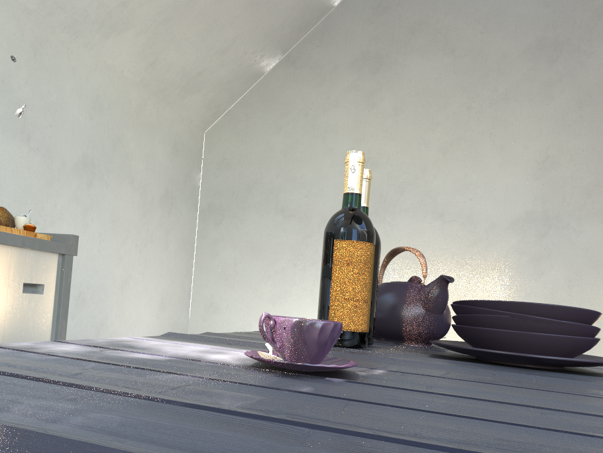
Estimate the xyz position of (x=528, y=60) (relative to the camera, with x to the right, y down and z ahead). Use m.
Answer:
(1.69, -1.23, 4.69)

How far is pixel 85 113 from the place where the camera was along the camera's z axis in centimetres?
367

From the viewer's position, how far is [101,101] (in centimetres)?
383

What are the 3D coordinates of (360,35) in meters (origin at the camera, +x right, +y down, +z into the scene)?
(0.49, -1.58, 5.09)

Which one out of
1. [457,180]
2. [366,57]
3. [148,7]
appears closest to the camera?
[148,7]

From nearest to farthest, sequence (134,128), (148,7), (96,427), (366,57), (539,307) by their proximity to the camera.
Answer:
(96,427)
(539,307)
(148,7)
(134,128)
(366,57)

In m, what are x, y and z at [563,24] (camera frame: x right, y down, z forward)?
(1.92, -1.47, 4.66)

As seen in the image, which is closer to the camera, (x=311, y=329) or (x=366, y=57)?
(x=311, y=329)

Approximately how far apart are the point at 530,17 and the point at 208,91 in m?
2.53

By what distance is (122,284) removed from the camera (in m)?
4.09

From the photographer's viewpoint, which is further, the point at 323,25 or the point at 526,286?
the point at 323,25

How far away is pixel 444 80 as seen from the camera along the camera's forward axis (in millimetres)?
4833

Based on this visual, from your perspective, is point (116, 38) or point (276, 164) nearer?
point (116, 38)

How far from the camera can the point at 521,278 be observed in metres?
4.45

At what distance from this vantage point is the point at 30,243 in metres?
2.42

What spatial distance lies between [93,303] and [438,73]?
3205 mm

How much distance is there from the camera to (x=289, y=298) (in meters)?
4.90

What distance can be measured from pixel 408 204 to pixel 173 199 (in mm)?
1910

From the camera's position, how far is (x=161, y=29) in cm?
400

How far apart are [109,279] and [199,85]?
1803mm

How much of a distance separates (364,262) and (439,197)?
3.84 meters

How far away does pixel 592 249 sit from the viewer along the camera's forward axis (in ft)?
14.3

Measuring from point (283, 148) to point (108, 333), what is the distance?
2.22 meters
